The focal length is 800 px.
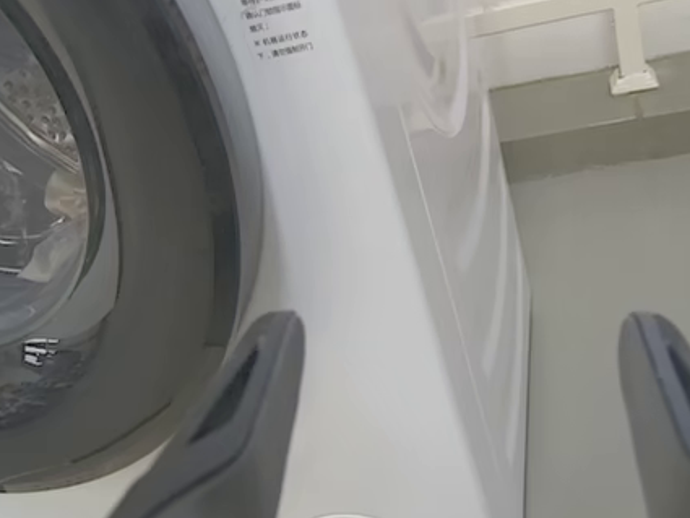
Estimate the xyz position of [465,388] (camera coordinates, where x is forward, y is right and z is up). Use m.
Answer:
(0.508, 0.077, -0.083)

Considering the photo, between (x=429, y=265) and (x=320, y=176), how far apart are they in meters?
0.087

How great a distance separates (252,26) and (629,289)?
0.649 metres

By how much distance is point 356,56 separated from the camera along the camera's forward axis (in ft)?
1.277

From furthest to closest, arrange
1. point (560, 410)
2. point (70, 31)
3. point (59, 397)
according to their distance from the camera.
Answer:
point (560, 410)
point (59, 397)
point (70, 31)

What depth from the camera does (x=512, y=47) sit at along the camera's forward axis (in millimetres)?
1237

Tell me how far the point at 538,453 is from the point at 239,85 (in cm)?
48.5

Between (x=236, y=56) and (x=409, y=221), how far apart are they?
128 millimetres

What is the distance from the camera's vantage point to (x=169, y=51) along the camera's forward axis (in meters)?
0.362

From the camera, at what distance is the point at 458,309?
0.510 meters

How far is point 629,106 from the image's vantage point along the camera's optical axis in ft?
3.741

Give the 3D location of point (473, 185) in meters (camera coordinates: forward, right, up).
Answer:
(0.610, 0.100, 0.056)

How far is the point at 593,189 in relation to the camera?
1136 mm

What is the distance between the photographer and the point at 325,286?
1.517 ft

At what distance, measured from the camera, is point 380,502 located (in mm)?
553

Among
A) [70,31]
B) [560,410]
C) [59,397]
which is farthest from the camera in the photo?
[560,410]

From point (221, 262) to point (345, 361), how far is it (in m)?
0.110

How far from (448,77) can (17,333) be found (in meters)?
0.335

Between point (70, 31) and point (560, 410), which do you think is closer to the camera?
point (70, 31)

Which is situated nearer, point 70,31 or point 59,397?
point 70,31

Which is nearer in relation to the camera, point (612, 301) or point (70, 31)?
point (70, 31)

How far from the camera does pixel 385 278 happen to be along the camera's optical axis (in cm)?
45.1

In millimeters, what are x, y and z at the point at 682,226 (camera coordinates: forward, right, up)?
(983, 432, 40)
